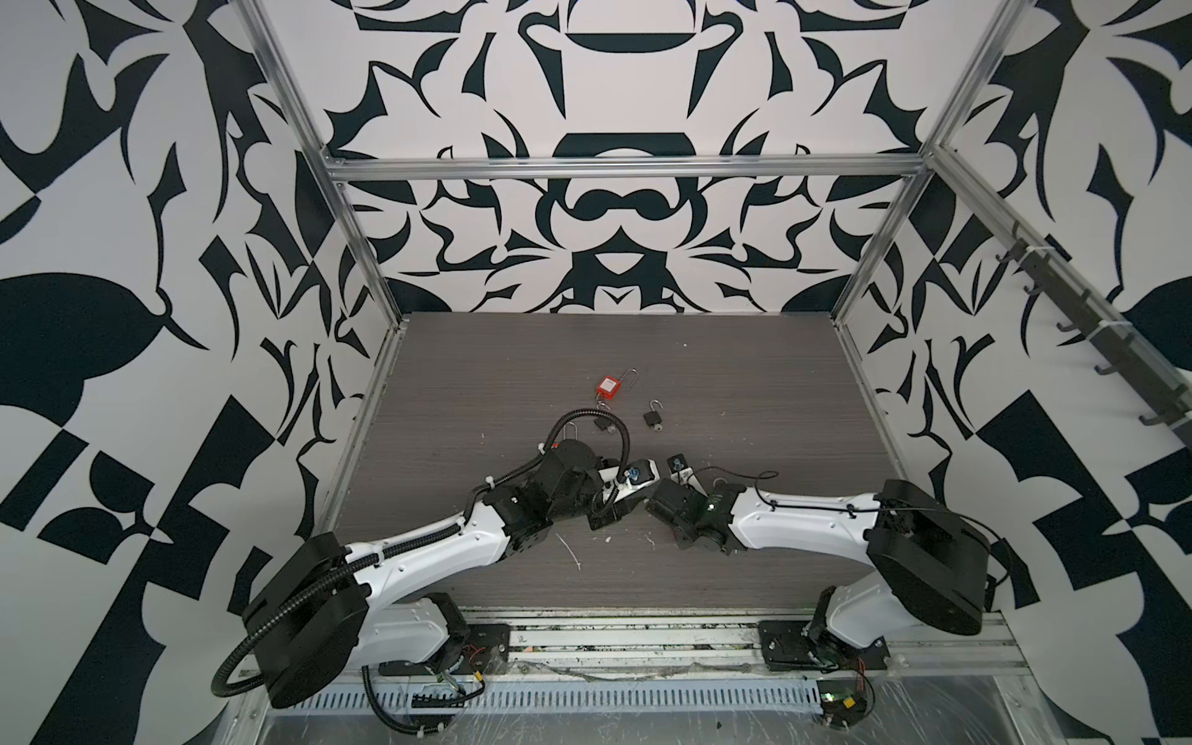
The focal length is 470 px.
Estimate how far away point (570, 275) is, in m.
1.193
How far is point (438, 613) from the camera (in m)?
0.647
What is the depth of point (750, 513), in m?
0.589
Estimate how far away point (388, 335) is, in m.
1.275
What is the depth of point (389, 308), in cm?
124.0
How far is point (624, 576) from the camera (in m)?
0.836
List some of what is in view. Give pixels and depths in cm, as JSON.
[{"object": "red padlock", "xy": [607, 387], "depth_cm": 107.7}, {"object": "black padlock", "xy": [605, 421], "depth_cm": 103.3}, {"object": "white cable duct", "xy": [657, 695], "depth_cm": 71.7}, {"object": "black padlock", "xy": [653, 418], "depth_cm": 104.4}]
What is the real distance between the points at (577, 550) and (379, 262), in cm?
83.5
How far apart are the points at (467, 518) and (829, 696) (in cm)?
64.0
